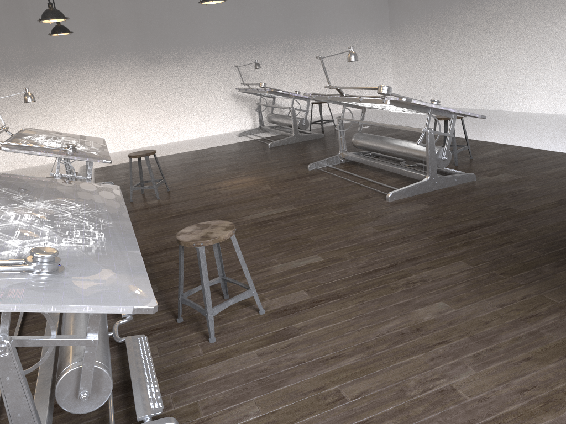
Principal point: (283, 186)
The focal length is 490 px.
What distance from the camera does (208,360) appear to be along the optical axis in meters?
2.34

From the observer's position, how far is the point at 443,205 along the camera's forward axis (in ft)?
13.5

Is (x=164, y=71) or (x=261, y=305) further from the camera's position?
(x=164, y=71)

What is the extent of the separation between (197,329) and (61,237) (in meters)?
0.91

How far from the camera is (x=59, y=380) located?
1.76 metres

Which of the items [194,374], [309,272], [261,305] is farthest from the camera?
[309,272]

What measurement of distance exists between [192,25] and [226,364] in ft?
27.6

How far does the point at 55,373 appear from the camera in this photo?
87.0 inches

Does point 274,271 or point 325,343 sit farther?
point 274,271

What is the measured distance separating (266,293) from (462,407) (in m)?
1.36

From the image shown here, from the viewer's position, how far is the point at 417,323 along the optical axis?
7.97 ft

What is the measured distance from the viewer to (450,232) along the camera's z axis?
3.50 m

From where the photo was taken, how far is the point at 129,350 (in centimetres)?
237

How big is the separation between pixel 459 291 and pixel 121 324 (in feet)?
6.24

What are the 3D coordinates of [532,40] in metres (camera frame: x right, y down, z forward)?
(3.93, -2.30, 7.72)

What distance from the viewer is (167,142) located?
32.2 feet

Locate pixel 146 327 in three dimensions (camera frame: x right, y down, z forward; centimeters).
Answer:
(-76, 79, 272)

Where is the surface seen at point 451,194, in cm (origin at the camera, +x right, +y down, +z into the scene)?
(150, 7, 435)

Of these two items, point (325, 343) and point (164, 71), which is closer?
point (325, 343)

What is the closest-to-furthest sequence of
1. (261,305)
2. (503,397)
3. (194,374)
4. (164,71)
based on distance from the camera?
(503,397), (194,374), (261,305), (164,71)

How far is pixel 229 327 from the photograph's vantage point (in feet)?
8.57

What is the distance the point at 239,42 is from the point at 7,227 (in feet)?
27.7

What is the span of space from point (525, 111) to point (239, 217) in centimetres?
594
